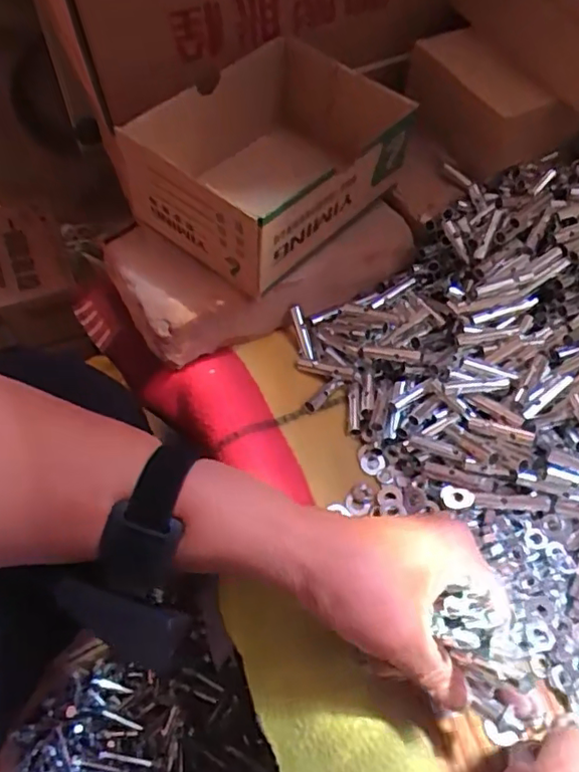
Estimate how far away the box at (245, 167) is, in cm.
45.2
